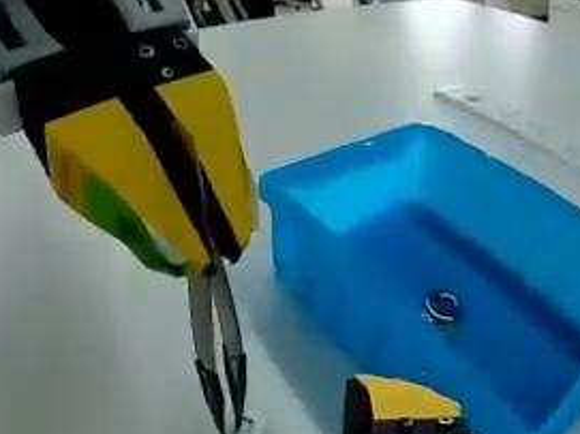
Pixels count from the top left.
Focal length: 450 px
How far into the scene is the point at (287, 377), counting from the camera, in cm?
Depth: 18 centimetres.
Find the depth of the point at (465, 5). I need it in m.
Around 0.92 metres.
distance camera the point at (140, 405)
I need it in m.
0.16 metres.
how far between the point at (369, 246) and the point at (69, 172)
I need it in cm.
Looks like 18 centimetres.
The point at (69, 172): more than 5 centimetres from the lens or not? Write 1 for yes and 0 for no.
1
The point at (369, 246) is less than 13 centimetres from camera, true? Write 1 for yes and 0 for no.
0
